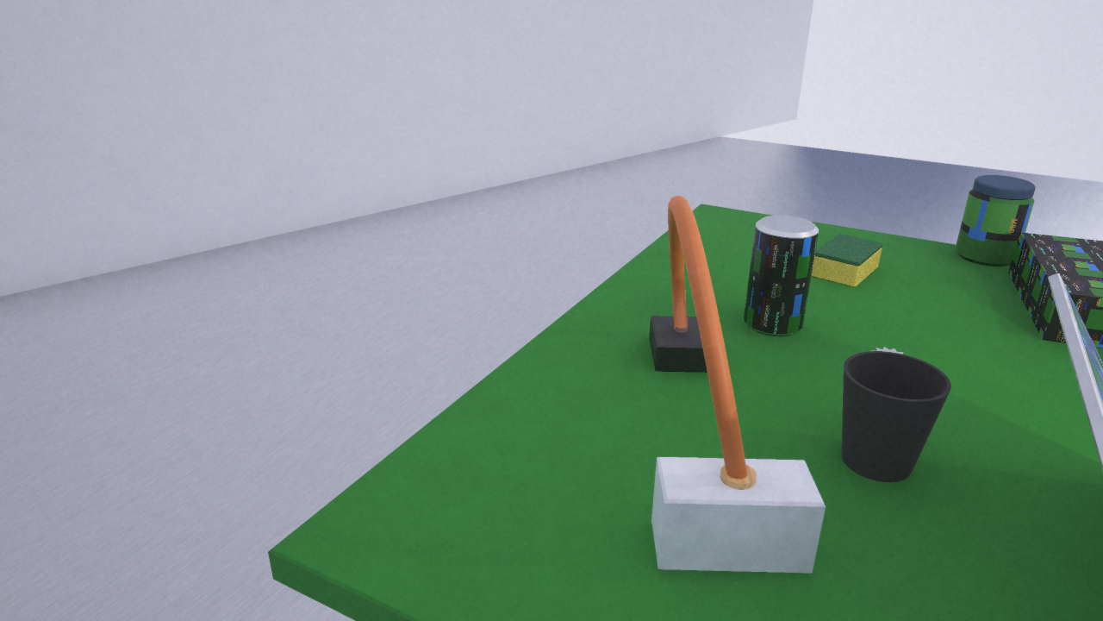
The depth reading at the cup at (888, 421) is fifty-nine centimetres.
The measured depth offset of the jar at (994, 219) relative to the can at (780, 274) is twenty centimetres.
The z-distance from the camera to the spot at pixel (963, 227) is one hundred six centimetres.
